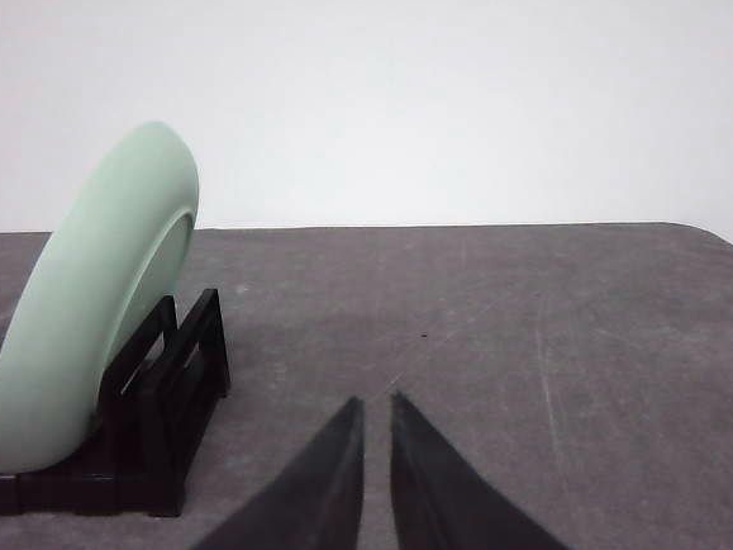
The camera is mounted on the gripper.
- the green plate seen at column 89, row 319 observed depth: 241 mm
- lens-to-spot at column 560, row 222 distance: 751 mm
- farther object (the spot at column 388, row 423 | the spot at column 627, row 483): the spot at column 388, row 423
- the spot at column 513, row 146 camera distance: 711 mm
- the spot at column 447, row 326 camera range: 493 mm
- depth of the spot at column 336, row 226: 750 mm
- depth at the spot at column 317, row 413: 382 mm
